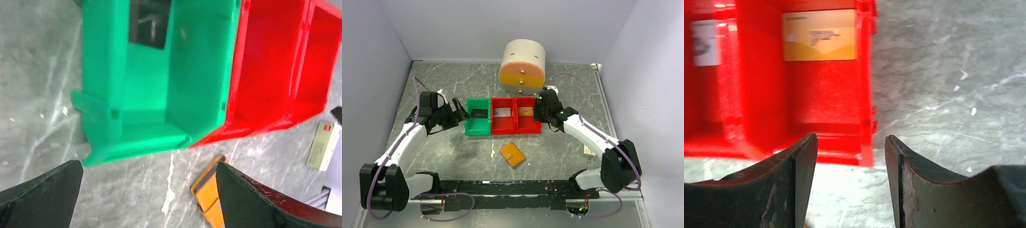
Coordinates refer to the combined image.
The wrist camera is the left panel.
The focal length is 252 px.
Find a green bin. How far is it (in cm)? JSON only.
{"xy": [146, 128], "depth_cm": 26.3}
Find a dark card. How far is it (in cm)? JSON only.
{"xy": [149, 20], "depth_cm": 24.7}
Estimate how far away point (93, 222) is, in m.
0.28
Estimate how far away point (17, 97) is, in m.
0.20
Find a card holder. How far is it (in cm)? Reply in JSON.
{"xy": [210, 192], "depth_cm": 35.7}
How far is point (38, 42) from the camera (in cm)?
19.9
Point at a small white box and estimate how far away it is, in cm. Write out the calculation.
Pixel: (322, 146)
Endpoints: (315, 168), (331, 121)
Apparent size = √((331 − 315)² + (168 − 121)²) = 50 px
True size ≈ 11.4 cm
Distance from the camera = focal length × true size / apparent size = 252 × 11.4 / 50 = 57.5 cm
